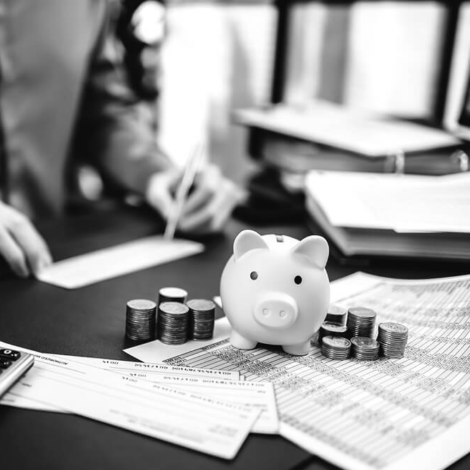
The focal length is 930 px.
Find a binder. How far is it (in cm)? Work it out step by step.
Location: (349, 141)
Endpoints: (235, 120), (465, 156)
Size in the image = √((465 − 235)² + (156 − 120)²) = 233 px
Physical size ≈ 27.7 cm
Depth = focal length × physical size ÷ size in the image = 930 × 27.7 ÷ 233 = 110.6 cm
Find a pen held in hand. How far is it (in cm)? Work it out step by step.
Location: (184, 189)
Endpoints: (165, 239), (201, 144)
Size in the image = √((201 − 165)² + (239 − 144)²) = 102 px
Physical size ≈ 10.1 cm
Depth = focal length × physical size ÷ size in the image = 930 × 10.1 ÷ 102 = 92.1 cm
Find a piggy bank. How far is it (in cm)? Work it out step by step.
Location: (275, 290)
Endpoints: (268, 344), (284, 235)
Size in the image = √((284 − 268)² + (344 − 235)²) = 110 px
Physical size ≈ 7.2 cm
Depth = focal length × physical size ÷ size in the image = 930 × 7.2 ÷ 110 = 60.9 cm
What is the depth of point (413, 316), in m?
0.697
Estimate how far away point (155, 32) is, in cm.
151.4
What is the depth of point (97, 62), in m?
1.241
